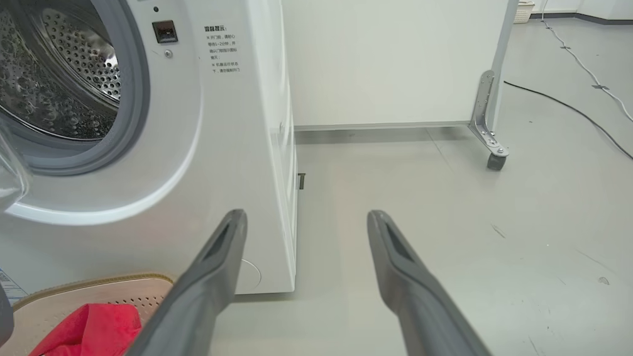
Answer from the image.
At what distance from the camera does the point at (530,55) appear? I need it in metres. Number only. 1.82
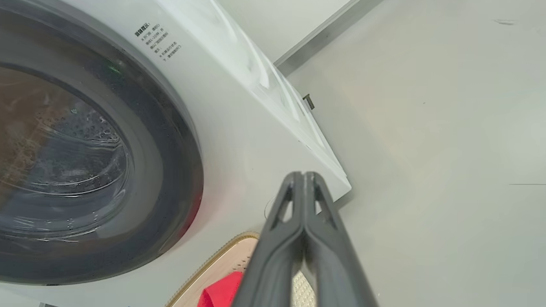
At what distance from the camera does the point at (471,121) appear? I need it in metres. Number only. 0.55
